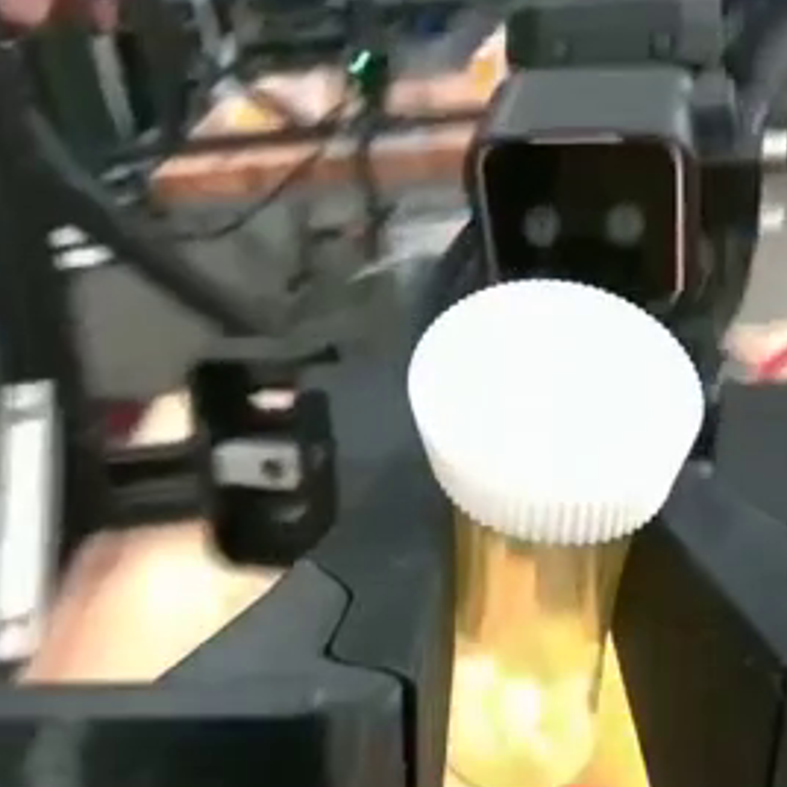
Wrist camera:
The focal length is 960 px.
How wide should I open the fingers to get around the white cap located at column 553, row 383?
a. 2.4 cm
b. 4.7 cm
a
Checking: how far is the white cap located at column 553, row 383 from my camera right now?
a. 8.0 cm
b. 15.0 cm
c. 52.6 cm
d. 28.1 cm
a
